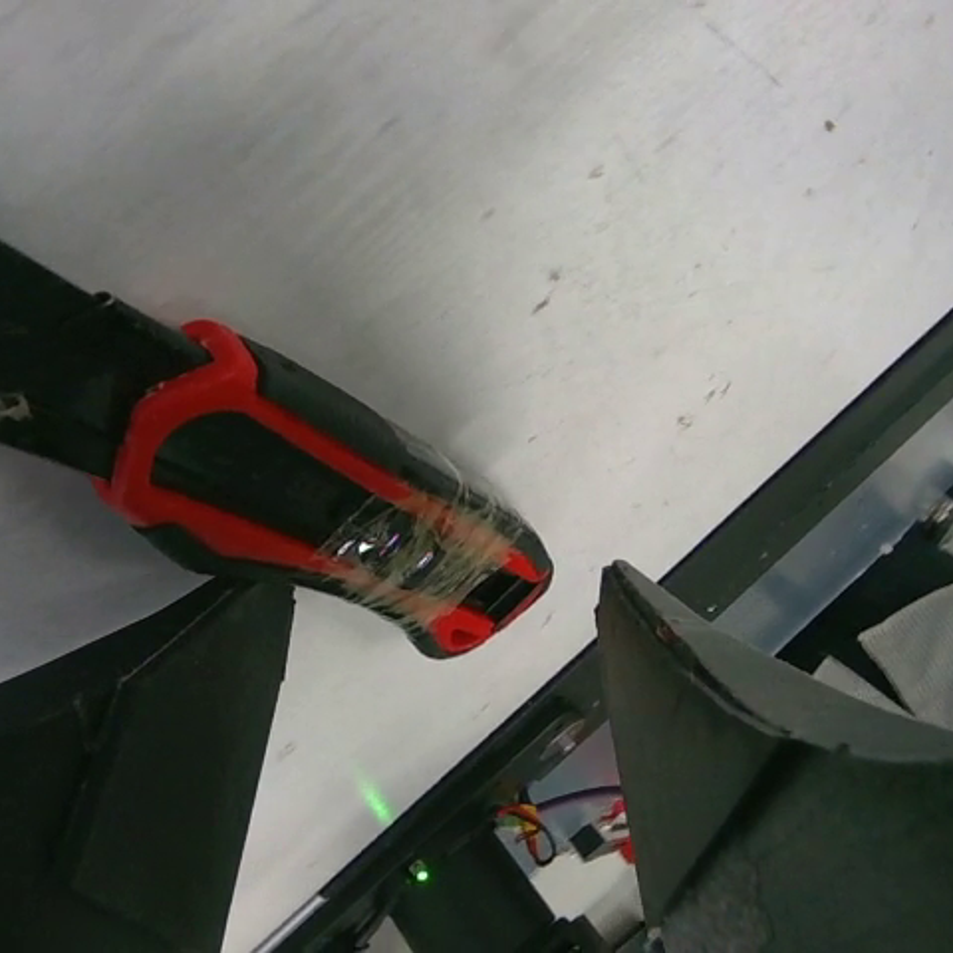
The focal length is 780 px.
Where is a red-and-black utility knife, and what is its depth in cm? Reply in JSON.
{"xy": [245, 465], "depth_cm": 10.5}
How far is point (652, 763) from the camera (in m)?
0.105
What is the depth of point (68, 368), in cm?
8.6
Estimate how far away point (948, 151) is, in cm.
22.0
